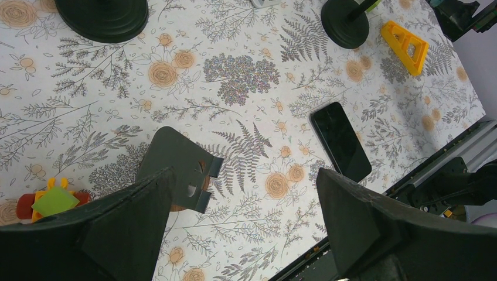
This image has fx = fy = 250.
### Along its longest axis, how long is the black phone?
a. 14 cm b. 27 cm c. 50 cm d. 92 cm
a

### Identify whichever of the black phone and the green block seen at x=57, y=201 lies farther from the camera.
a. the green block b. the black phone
b

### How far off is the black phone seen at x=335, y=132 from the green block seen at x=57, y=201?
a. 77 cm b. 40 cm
b

